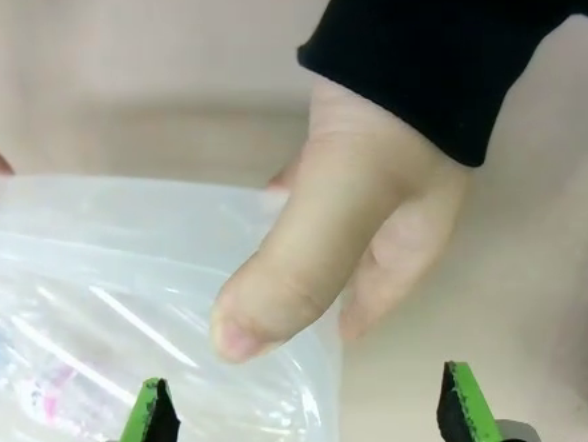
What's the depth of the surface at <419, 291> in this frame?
31.4cm

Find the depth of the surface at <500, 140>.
26.9cm

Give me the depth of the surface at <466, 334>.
31.5cm

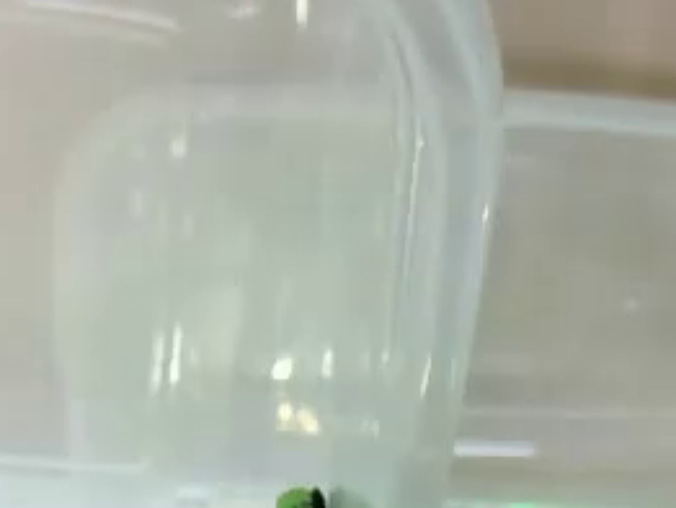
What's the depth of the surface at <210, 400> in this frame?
35.3cm

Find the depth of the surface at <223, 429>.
35.5cm

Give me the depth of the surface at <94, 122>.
32.2cm

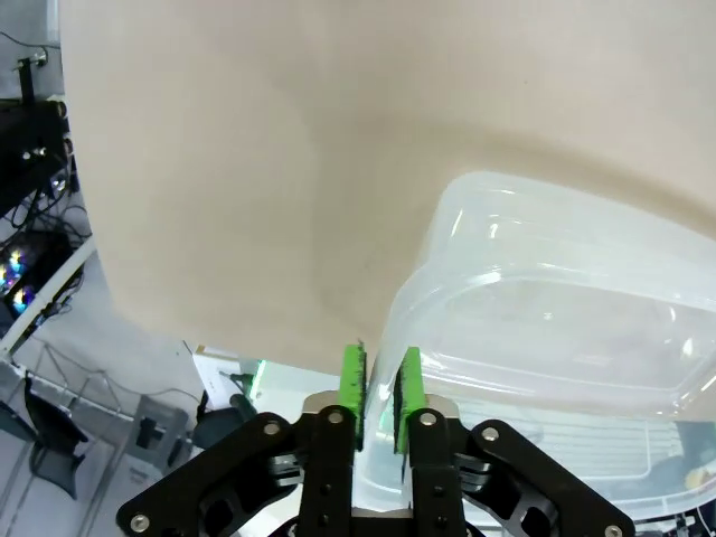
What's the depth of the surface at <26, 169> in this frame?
102.6cm

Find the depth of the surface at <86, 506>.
220.0cm

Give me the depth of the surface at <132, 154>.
20.7cm

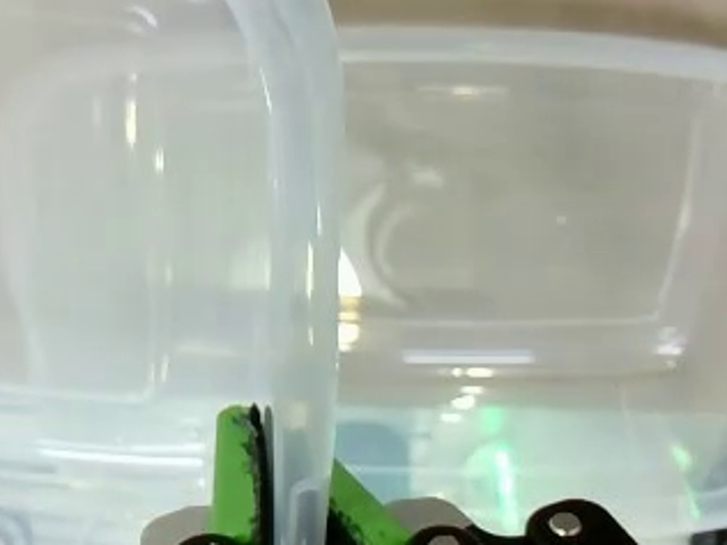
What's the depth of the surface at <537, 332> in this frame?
40.9cm

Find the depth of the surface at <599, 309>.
40.4cm

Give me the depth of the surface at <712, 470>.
36.5cm

